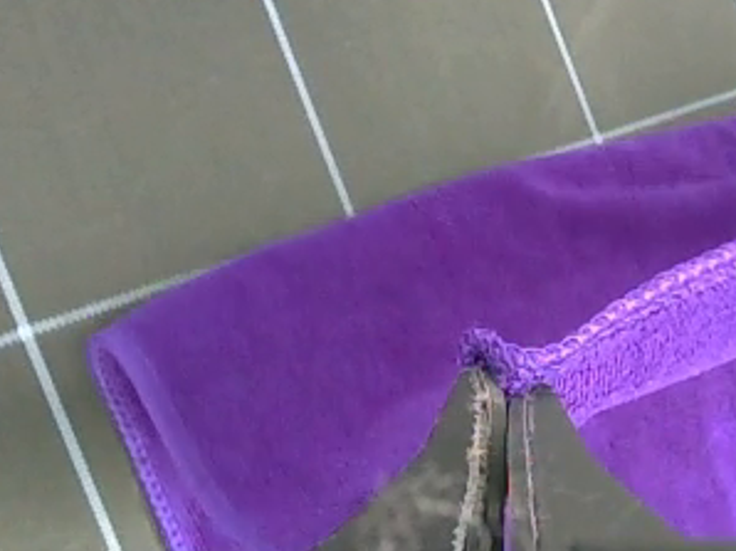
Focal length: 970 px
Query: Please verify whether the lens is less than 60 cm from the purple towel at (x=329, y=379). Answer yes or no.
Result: yes
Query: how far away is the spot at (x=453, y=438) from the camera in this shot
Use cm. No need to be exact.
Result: roughly 11 cm
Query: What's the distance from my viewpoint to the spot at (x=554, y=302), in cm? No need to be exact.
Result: roughly 36 cm
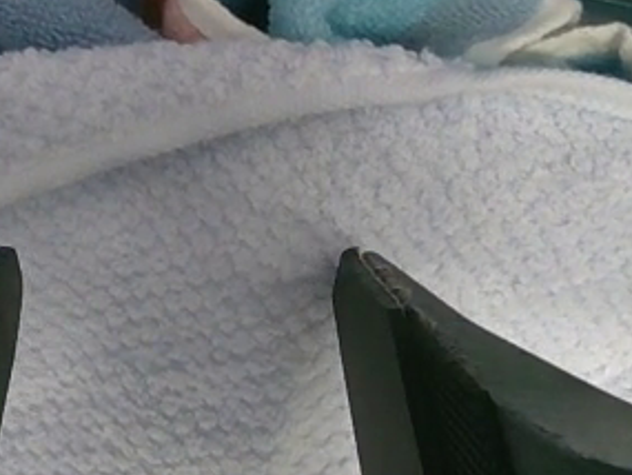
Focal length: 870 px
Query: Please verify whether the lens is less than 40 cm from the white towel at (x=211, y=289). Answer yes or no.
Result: yes
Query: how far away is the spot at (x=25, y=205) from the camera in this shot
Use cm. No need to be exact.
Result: roughly 15 cm
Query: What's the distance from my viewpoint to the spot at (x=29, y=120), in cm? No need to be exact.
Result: roughly 14 cm
